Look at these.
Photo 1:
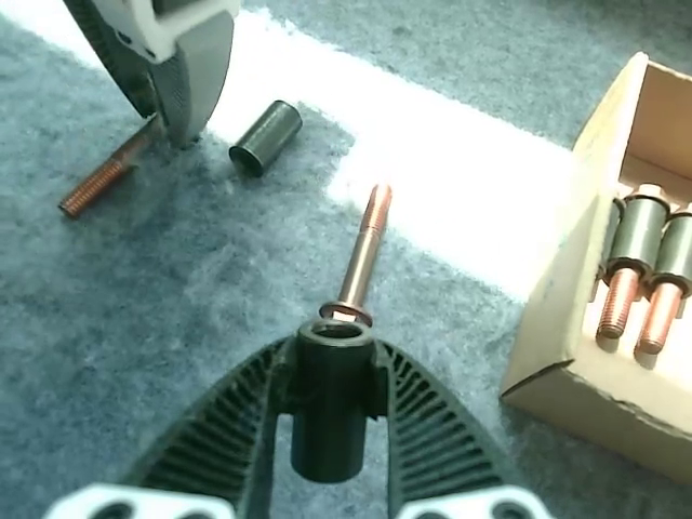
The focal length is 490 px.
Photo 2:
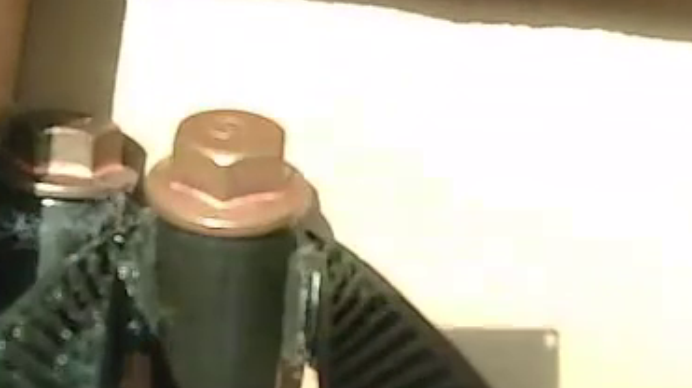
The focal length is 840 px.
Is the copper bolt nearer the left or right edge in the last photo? Left.
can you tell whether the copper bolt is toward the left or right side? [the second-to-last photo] Right.
